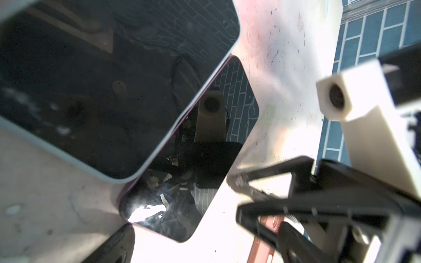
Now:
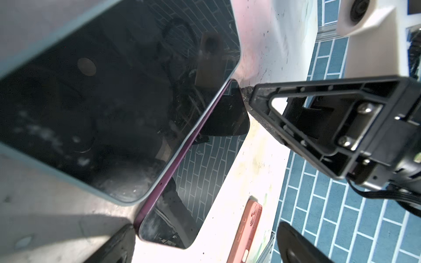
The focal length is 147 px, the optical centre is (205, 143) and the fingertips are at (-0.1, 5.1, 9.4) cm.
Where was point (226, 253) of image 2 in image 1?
[244, 256]
